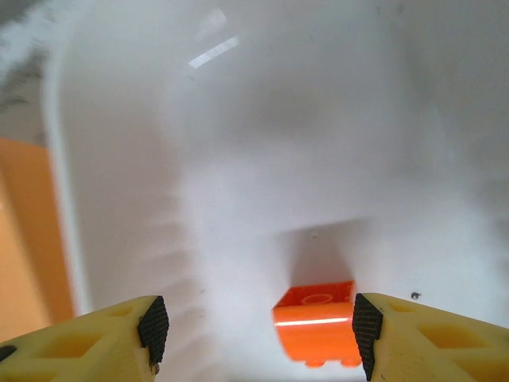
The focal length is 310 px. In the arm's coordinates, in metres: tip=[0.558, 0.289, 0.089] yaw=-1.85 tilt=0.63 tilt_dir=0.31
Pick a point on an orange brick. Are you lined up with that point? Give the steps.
Orange brick: pixel (316, 322)
Going straight down, the gripper lands at: (306, 272)
Gap right in the image ~ 0.011 m
Gap up in the image ~ -0.012 m
Image right, in the arm's axes = (cos(yaw), sin(yaw)) = (cos(-1.85), sin(-1.85)) = (-0.276, -0.961)
Image up, in the arm's axes = (-sin(yaw), cos(yaw)) = (0.961, -0.276)
Move = gap right * image right + gap up * image up = 0.011 * (-0.276, -0.961) + (-0.012) * (0.961, -0.276) = (-0.015, -0.007) m
Target = tip + move = (0.558, 0.289) + (-0.015, -0.007) = (0.543, 0.282) m
Length of the move = sqrt((-0.015)**2 + (-0.007)**2) = 0.017 m
Lined up (within 0.02 m)? 0.017 < 0.02, so yes
